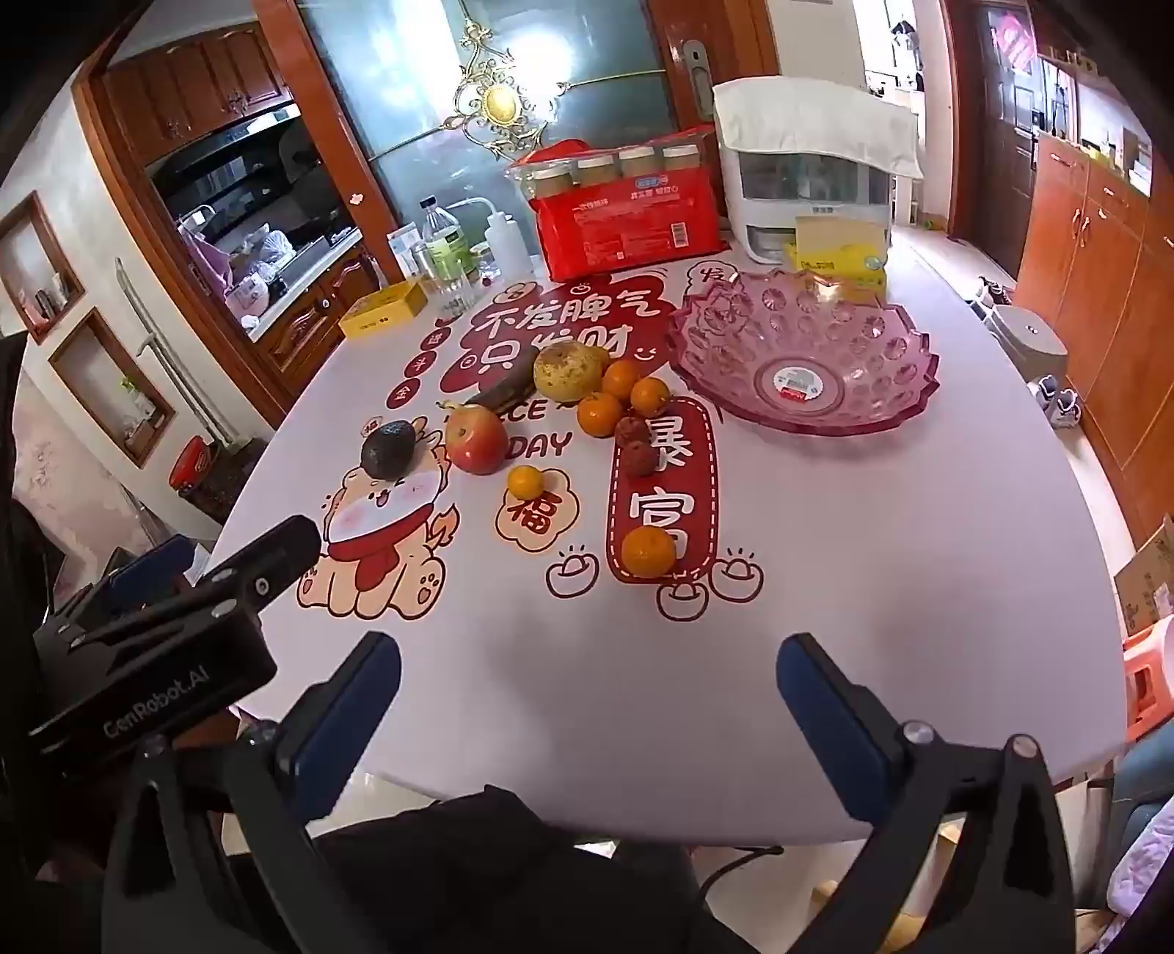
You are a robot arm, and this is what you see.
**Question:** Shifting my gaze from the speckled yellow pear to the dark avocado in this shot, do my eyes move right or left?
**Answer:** Left

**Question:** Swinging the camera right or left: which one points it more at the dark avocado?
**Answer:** Left

